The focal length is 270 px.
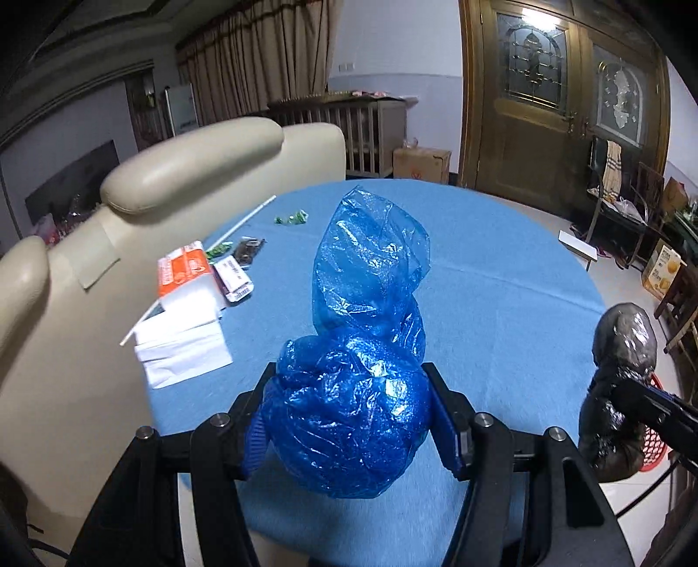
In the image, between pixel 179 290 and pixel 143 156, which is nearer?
pixel 179 290

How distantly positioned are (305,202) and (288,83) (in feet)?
9.197

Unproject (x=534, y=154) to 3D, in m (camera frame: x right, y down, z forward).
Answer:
(1.725, -1.344, 1.769)

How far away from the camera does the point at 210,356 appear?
0.301 m

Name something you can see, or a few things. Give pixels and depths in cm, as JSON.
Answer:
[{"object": "orange-white packet", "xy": [186, 271], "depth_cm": 33.7}]

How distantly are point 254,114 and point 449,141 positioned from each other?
2288mm

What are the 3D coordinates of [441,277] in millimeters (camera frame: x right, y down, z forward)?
(147, -35, 405)

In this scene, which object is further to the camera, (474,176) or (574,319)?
(474,176)

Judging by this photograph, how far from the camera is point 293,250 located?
0.488 metres

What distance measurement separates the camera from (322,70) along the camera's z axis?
206.7cm

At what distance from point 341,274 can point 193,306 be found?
0.306 metres

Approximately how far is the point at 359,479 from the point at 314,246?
448 mm

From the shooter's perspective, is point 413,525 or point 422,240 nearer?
point 422,240

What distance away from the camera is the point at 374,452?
80mm

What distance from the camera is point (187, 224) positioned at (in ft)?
1.729

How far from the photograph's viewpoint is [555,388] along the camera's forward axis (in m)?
0.242

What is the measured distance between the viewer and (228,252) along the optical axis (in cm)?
50.0

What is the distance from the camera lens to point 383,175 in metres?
2.084
